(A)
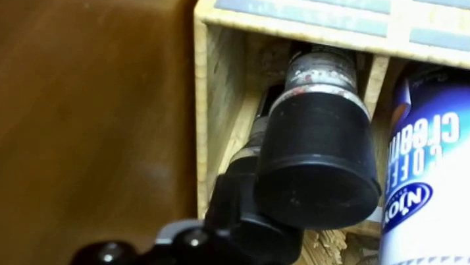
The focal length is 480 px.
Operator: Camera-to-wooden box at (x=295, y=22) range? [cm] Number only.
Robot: 24.9
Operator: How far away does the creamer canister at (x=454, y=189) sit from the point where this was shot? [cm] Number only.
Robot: 20.9
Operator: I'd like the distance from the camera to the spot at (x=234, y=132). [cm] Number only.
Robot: 37.9
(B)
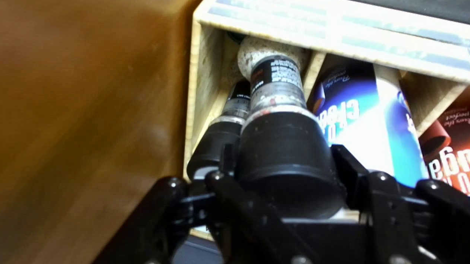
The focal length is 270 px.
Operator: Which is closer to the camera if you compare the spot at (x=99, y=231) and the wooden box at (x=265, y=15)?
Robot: spot at (x=99, y=231)
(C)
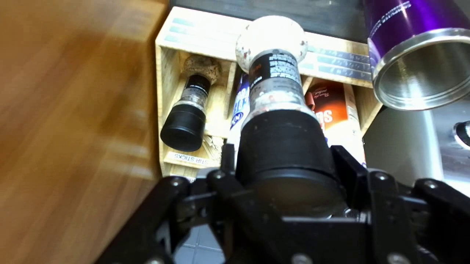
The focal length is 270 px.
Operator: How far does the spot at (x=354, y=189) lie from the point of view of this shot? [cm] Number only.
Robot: 13.4
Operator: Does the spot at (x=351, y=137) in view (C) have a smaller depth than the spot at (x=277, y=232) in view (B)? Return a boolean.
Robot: false
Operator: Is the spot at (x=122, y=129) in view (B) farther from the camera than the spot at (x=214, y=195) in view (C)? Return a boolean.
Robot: true
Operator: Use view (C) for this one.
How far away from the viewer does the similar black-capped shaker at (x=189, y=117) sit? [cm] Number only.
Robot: 37.2
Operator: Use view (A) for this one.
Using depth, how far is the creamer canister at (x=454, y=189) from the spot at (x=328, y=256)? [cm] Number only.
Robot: 14.4
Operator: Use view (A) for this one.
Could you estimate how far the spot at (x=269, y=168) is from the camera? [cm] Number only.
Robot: 21.6
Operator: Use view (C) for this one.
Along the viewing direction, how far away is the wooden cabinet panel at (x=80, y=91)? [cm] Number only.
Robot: 20.2
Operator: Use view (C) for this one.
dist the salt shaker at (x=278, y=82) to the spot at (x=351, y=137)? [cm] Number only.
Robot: 20.1
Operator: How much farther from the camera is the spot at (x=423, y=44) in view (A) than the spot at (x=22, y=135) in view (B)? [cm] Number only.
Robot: 14.1
